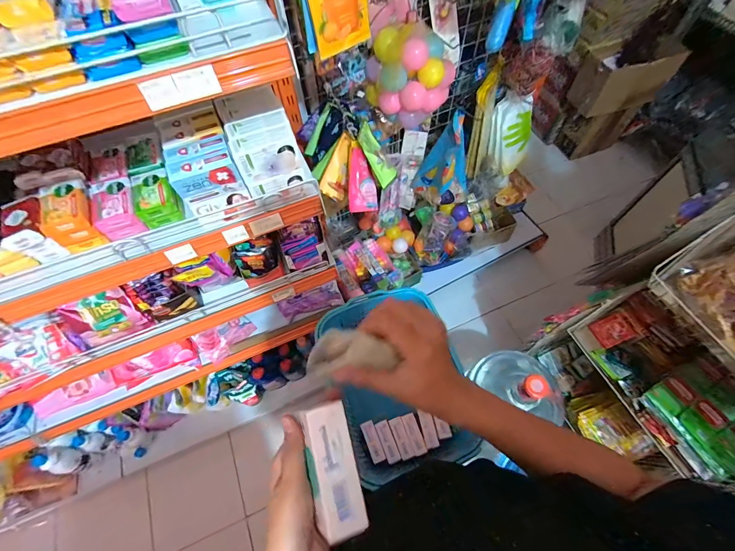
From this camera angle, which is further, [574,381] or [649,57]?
[649,57]

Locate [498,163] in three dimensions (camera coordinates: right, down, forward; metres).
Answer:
(0.503, -0.429, 1.295)

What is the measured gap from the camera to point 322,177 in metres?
0.735

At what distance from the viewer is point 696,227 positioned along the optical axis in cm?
65.0

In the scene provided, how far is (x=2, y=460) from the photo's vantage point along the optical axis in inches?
40.07

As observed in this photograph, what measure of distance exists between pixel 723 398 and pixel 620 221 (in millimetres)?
1188

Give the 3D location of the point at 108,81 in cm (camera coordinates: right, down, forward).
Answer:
(-27.0, -20.3, 35.3)

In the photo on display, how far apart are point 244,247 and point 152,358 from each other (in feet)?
1.488

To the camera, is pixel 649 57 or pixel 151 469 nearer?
pixel 151 469

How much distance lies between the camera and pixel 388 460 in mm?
774

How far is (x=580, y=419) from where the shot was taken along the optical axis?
101.8 cm

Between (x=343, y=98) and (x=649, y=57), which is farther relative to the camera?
(x=649, y=57)

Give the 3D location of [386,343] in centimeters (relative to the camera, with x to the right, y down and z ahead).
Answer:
(1.5, 5.1, 25.6)

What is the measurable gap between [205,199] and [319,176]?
0.278m

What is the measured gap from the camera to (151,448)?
119.7cm

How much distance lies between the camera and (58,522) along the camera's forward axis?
1140 millimetres

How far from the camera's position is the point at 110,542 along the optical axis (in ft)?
3.704

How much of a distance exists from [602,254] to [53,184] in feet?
6.192

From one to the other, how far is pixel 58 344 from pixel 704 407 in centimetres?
135.8

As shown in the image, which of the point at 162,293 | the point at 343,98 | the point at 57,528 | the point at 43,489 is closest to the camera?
the point at 162,293

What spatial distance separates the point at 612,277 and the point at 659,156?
1.499m

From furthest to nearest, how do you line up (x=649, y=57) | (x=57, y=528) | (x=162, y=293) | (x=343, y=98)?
(x=649, y=57), (x=57, y=528), (x=343, y=98), (x=162, y=293)

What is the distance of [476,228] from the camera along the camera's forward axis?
138.1cm
